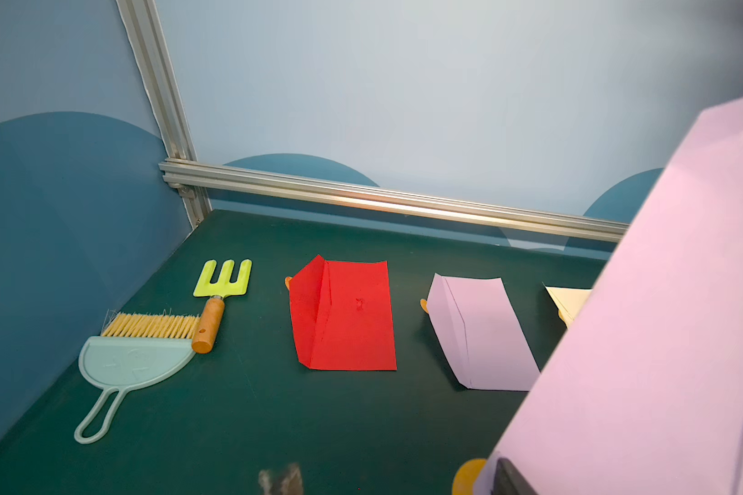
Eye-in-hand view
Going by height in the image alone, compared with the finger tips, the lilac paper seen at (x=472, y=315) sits higher.
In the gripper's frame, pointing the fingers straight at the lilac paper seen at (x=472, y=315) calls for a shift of 11 cm right and 15 cm down.
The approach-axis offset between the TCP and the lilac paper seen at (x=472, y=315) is 34 cm.
